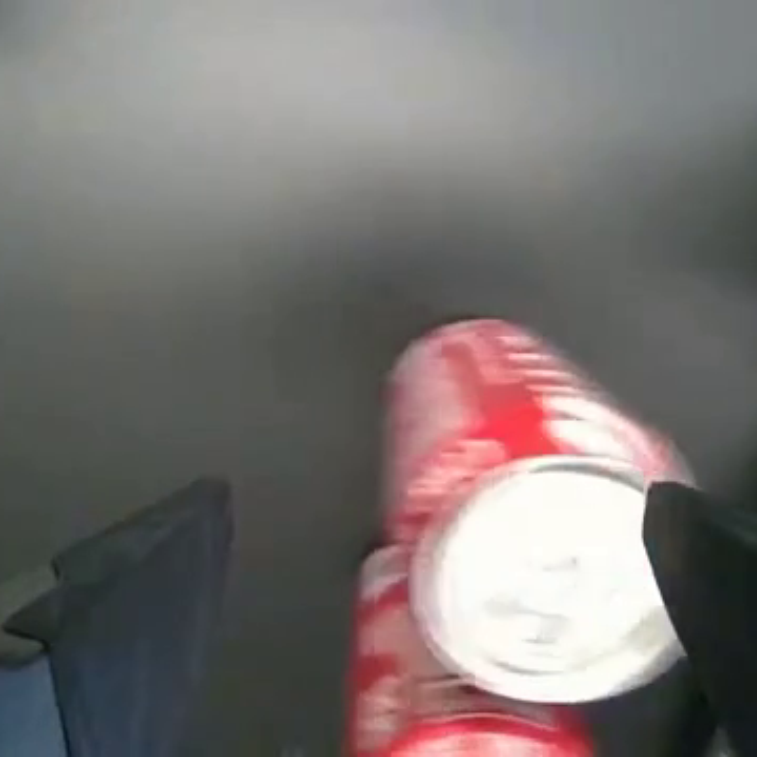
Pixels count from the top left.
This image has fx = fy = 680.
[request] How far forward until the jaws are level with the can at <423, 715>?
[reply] Approximately 2.8 centimeters
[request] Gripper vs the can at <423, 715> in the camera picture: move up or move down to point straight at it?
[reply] Down
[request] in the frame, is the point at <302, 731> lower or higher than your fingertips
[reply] Lower
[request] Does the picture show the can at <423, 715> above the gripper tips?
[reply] No
